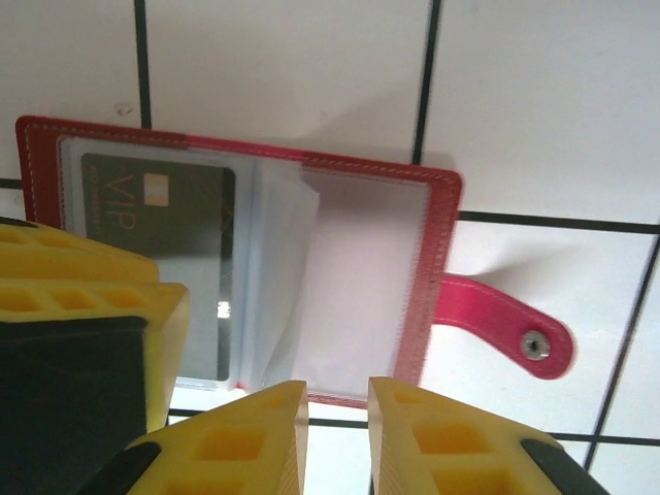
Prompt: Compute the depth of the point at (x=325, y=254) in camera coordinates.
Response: 16.1 cm

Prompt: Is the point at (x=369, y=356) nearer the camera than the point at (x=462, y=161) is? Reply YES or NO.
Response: NO

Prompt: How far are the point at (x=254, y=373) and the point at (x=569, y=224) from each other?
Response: 13.9 cm

